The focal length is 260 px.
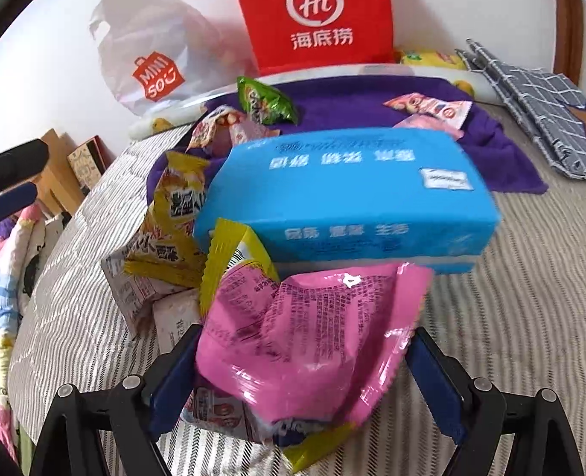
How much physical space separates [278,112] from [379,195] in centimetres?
21.4

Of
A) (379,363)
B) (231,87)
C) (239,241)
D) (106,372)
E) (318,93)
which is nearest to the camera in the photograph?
(379,363)

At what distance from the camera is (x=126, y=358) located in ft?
0.474

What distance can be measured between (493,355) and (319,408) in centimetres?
10.3

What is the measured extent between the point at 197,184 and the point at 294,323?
0.095 metres

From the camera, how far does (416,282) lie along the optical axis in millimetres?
88

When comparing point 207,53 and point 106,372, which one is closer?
point 106,372

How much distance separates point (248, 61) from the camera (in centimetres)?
40.5

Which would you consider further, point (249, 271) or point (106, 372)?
point (106, 372)

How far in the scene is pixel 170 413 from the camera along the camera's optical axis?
0.214 feet

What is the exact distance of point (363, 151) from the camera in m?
0.132

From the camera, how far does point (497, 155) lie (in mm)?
152

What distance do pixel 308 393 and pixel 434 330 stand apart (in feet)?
0.279

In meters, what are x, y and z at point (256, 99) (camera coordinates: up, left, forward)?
(0.164, 0.045, 0.277)

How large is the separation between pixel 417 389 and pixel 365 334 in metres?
0.059

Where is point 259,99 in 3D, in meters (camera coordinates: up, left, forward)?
(0.162, 0.041, 0.276)

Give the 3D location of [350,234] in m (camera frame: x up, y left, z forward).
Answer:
(0.002, -0.026, 0.116)

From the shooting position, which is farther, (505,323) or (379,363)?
(505,323)

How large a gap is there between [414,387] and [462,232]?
7.9 cm

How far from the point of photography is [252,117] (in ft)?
0.975

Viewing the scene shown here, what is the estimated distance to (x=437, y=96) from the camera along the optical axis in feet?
0.890

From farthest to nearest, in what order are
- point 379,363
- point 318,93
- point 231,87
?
1. point 231,87
2. point 318,93
3. point 379,363

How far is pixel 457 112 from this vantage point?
0.203m
